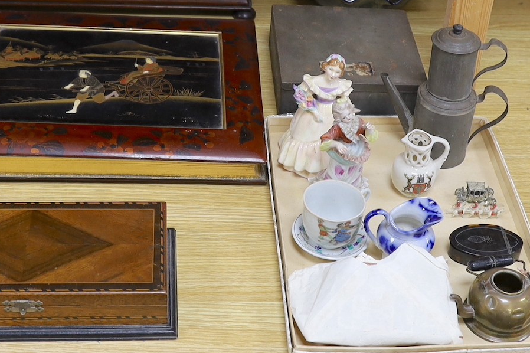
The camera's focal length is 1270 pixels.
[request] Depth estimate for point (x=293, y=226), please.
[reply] Approximately 134.0 cm
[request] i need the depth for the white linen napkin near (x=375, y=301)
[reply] Approximately 123.1 cm
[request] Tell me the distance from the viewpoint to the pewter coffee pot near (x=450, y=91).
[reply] Approximately 137.2 cm
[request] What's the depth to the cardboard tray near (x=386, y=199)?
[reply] Approximately 138.2 cm
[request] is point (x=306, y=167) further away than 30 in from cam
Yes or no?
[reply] Yes
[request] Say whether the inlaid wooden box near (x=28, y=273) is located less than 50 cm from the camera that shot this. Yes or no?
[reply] No
